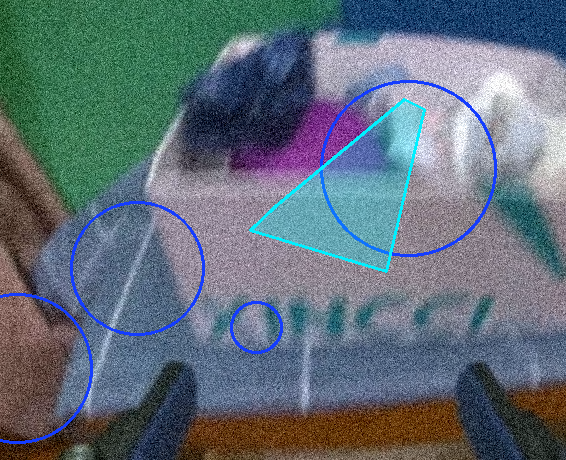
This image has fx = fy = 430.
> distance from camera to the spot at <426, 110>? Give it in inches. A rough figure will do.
9
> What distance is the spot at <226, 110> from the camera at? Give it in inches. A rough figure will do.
8
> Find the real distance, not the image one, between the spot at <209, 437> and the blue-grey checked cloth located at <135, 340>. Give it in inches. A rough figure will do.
3
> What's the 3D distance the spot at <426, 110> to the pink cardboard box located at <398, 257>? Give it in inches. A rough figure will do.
4
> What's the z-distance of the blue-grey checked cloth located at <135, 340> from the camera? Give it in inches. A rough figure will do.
10
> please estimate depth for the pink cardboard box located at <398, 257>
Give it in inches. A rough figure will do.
8
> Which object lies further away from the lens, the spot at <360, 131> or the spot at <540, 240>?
spot at <360, 131>
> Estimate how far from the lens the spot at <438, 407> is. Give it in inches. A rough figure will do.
8
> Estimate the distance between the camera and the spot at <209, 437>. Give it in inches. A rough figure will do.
9
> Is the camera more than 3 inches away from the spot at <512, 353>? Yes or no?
Yes
